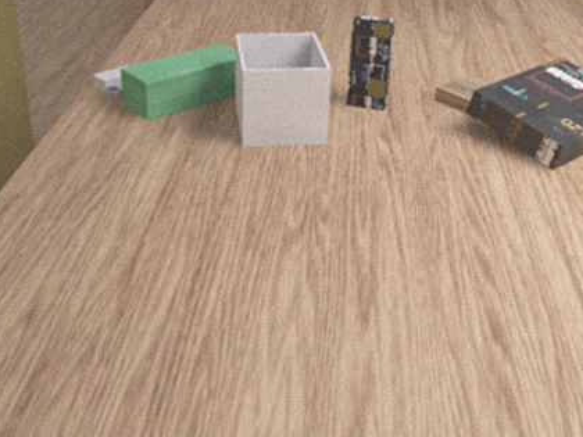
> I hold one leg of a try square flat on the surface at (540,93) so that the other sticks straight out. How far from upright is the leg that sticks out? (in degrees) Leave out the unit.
12
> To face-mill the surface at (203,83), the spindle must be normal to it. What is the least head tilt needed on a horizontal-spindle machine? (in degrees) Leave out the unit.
0
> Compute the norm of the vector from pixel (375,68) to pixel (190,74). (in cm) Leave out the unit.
16.4
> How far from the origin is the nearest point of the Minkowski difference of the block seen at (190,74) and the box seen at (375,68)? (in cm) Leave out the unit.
9.6
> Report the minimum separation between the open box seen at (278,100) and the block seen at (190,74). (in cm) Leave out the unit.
1.5
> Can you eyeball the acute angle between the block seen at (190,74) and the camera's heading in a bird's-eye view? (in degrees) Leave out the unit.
48
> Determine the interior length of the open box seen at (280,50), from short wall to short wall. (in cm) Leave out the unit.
8.4
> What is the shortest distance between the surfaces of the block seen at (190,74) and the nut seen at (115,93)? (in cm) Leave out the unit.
1.3
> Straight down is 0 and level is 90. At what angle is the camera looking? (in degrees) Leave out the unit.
59
